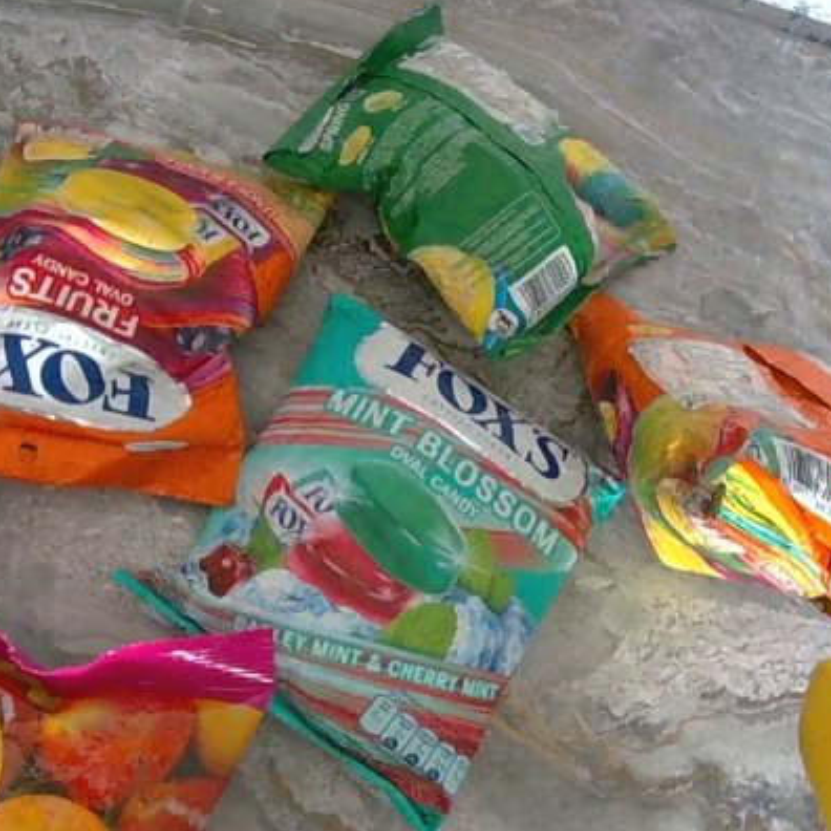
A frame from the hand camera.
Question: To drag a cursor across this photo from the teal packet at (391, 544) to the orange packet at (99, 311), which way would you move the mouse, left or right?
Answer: left

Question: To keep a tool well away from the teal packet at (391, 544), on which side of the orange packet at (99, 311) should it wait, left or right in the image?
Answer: left

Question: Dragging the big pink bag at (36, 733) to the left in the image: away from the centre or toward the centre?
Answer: away from the centre

